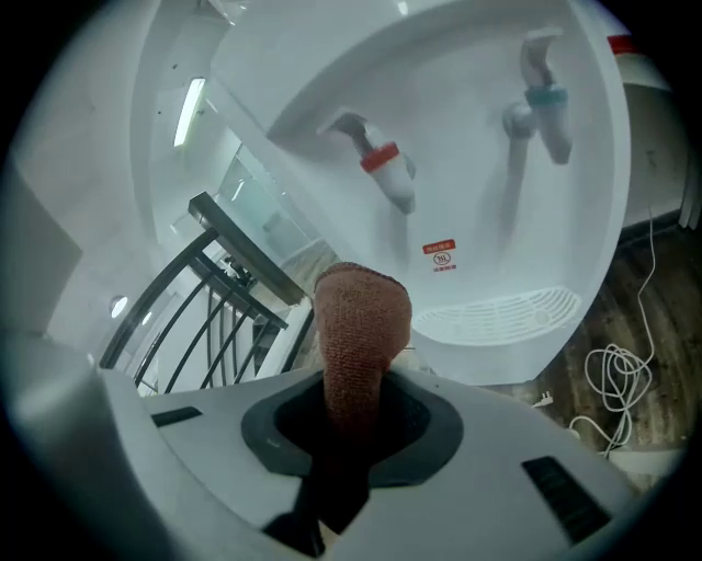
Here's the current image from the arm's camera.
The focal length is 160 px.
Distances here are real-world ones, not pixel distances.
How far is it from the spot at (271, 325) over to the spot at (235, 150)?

323.9cm.

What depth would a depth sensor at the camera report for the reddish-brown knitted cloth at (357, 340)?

7.9cm.

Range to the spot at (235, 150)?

213.1cm.

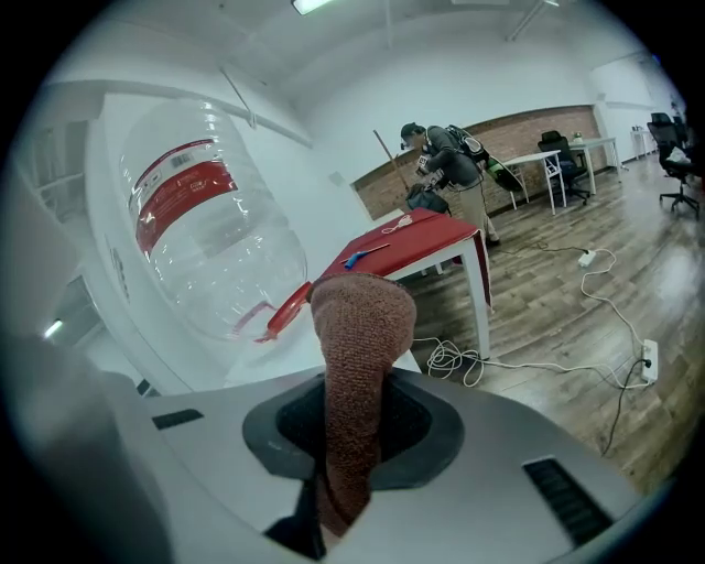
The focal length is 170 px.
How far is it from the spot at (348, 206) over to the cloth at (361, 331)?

238.8cm.

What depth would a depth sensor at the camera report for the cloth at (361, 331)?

8.5cm.

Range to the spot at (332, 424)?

7.5cm.

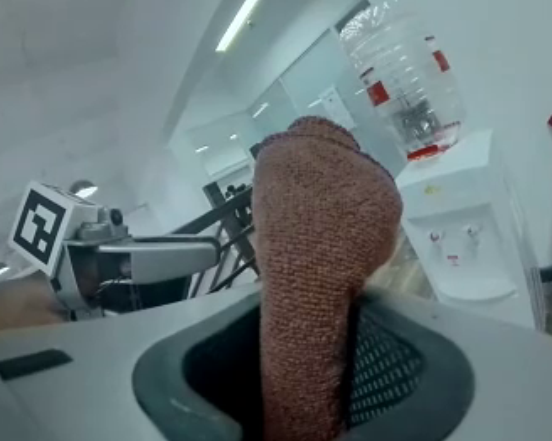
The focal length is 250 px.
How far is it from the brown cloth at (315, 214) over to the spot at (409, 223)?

69.7cm.

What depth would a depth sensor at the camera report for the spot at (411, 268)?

165.7cm.

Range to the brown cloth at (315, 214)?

8.0cm.

